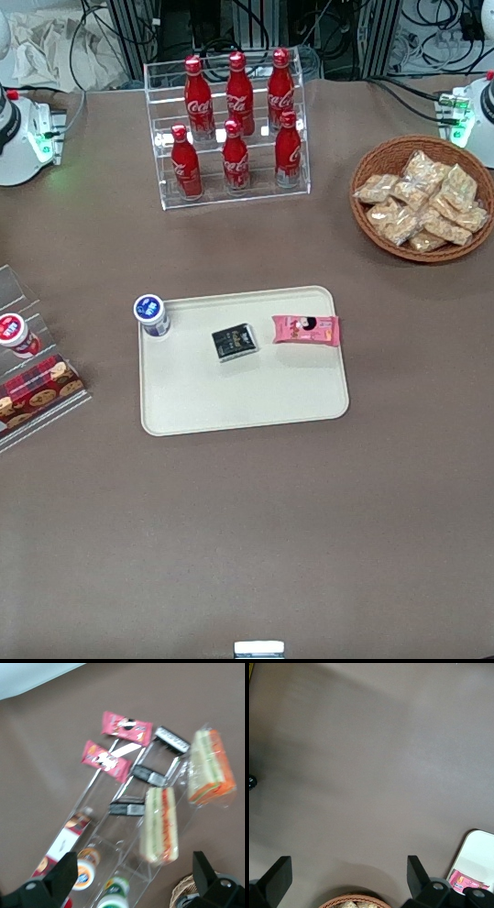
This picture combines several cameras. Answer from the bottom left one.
How far apart are the fingertips and the sandwich located at [160, 823]? Tell me briefly. 18.8 cm, roughly.
Euclidean distance, fingertips → the green-lidded cup located at [114, 892]? Tell me briefly. My estimate: 24.7 cm.
What's the lateral misalignment of the orange-lidded cup located at [86, 870] relative to the jaws? Tell me briefly. Close to 11.5 cm to the left.
The red cookie box located at [66, 839]: still ahead of the fingertips after they advance 20 cm in the direction they face? Reply YES or NO. YES
What lateral offset do the fingertips have to make up to be aligned with the red cookie box located at [66, 839]? Reply in plain English. For the red cookie box located at [66, 839]: 17.7 cm to the left.
How far does the orange-lidded cup located at [86, 870] lie from the point of view of this shot? Tell me briefly. 38.3 cm.
tell me up or down in the wrist image to point at the orange-lidded cup located at [86, 870]
Answer in a sentence. It has to go down to point at the orange-lidded cup located at [86, 870].
